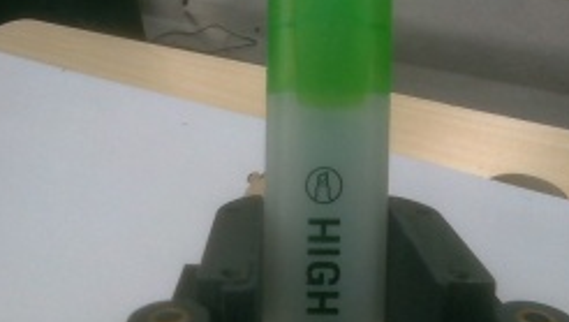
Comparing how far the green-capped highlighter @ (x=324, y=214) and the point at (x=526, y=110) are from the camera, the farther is the point at (x=526, y=110).
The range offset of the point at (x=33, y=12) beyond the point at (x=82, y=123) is 719mm.
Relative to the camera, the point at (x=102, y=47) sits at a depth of 486mm.
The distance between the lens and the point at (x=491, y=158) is 327mm.
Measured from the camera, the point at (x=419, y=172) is 287mm away.
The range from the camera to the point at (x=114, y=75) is 444mm.
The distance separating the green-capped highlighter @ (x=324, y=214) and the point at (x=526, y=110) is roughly 1596mm.
